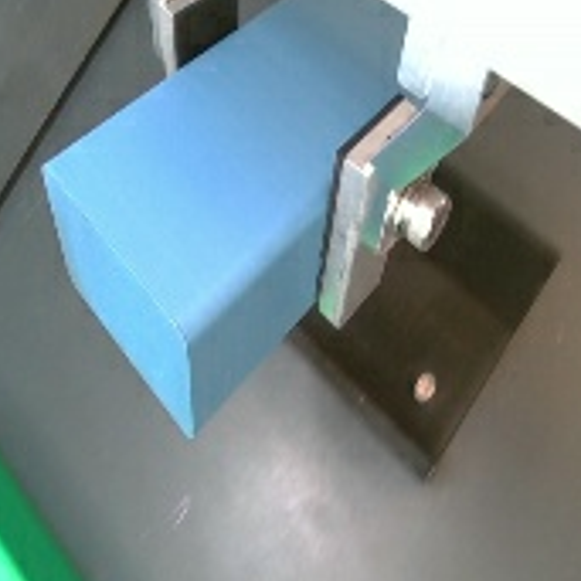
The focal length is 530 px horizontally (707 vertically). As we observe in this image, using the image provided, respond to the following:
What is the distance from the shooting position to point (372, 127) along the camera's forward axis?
0.120 m

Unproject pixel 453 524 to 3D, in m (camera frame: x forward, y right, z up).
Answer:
(0.287, 0.086, -0.093)

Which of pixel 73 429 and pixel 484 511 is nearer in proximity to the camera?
pixel 484 511

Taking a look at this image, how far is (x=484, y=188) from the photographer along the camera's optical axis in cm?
31.9

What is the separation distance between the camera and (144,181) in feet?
0.396

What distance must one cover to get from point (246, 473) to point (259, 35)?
8.38 inches

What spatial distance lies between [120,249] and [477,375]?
231 millimetres

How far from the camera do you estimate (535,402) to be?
29.1 centimetres

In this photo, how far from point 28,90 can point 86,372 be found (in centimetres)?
16.7

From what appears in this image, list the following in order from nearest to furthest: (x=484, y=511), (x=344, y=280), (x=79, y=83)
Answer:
1. (x=344, y=280)
2. (x=484, y=511)
3. (x=79, y=83)

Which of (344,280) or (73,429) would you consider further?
(73,429)

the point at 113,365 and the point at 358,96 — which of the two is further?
the point at 113,365

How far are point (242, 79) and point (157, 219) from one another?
43 millimetres

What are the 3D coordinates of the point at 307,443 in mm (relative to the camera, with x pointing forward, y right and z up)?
(311, 9, -67)

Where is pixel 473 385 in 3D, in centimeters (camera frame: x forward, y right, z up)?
(29.2, 9.7, -3.8)

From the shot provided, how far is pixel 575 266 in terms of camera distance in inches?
11.85

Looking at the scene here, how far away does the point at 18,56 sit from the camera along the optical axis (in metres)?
0.374

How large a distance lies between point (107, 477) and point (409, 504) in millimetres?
187

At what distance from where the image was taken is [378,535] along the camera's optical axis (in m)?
0.293

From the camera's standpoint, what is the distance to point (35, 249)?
37.9 centimetres

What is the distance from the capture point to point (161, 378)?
0.122 meters

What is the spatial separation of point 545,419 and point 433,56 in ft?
0.739

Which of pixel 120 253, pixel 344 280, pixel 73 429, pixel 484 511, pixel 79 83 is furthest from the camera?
pixel 79 83
